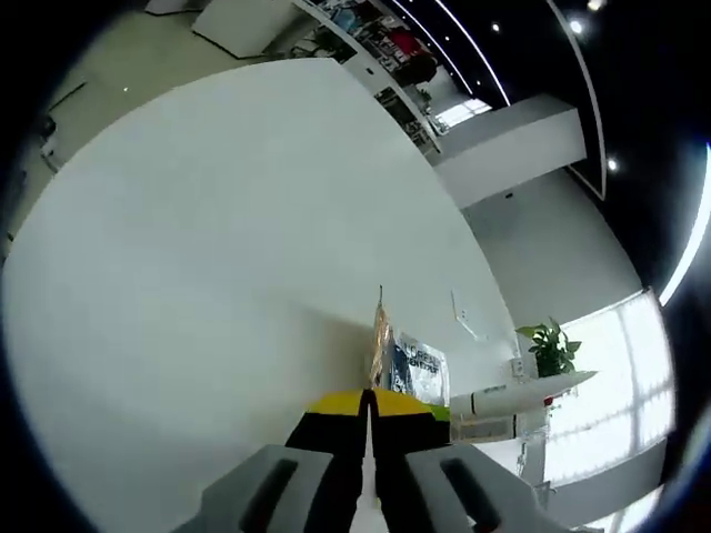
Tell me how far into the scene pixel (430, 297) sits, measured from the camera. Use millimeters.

Maybe 301 mm.

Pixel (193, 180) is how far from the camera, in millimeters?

About 100 mm.

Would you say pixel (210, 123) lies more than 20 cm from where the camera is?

no

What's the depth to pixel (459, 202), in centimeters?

I'd estimate 252 cm.

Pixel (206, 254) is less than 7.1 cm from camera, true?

no

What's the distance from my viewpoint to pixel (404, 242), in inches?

The depth is 12 in.

